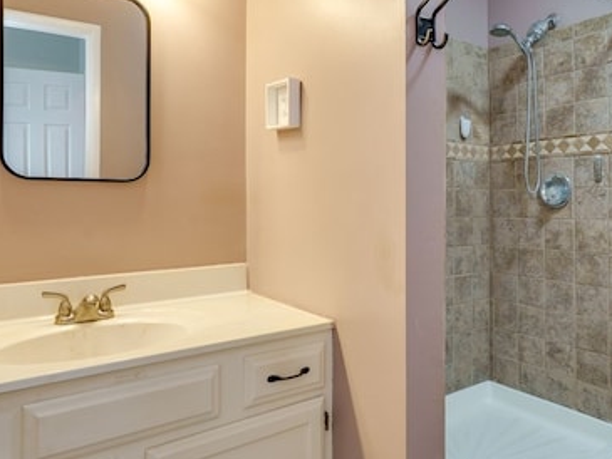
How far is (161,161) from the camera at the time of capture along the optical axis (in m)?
1.60

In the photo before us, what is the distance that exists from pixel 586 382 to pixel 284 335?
176cm

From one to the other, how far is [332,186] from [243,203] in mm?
532

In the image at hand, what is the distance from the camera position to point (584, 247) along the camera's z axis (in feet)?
7.14

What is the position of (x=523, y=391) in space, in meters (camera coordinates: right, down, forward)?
(1.18, 0.86, 2.52)

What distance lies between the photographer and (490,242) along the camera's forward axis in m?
2.61

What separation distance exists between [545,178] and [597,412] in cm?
114

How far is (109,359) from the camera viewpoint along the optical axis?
1056 millimetres

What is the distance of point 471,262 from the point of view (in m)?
2.54

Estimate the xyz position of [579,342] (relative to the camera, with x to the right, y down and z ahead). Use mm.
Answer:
(1329, 542, 2237)

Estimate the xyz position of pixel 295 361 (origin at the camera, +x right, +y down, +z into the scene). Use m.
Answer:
(-0.02, 0.35, 1.31)

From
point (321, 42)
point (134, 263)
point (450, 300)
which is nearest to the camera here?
point (321, 42)

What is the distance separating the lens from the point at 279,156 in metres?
1.57

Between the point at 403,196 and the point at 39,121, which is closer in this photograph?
the point at 403,196

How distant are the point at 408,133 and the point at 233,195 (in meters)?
0.84

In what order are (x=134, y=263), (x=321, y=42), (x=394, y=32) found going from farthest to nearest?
(x=134, y=263) > (x=321, y=42) > (x=394, y=32)

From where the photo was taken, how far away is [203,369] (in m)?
1.16

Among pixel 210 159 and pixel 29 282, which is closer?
pixel 29 282

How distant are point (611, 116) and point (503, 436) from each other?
1.60 m

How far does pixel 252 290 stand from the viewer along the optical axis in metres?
1.75

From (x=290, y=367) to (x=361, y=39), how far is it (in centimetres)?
89

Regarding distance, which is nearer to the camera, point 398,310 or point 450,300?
point 398,310

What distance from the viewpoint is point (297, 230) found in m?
1.50
